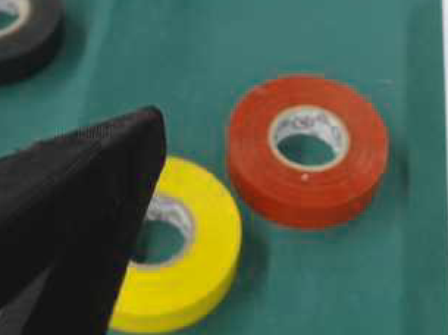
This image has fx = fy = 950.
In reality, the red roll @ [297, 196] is 7.1 cm wide.
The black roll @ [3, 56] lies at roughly 42.6 cm from the camera.
